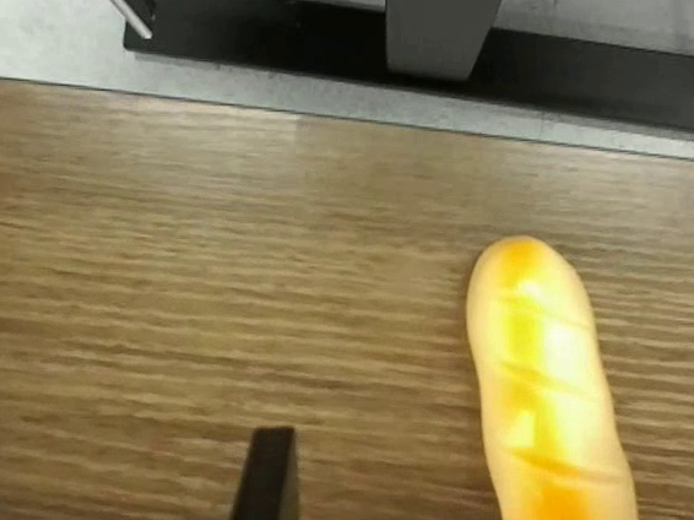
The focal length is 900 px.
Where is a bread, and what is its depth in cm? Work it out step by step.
Position in the image: (549, 428)
Edges: (484, 450), (614, 424)
Apparent span = √((614 - 484)² + (450 - 424)²) = 133 px
Real span ≈ 3.5 cm
Distance = focal length × real span / apparent span = 900 × 3.5 / 133 = 23.7 cm
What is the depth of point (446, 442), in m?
0.259
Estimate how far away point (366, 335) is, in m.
0.258
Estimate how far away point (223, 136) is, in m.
0.255
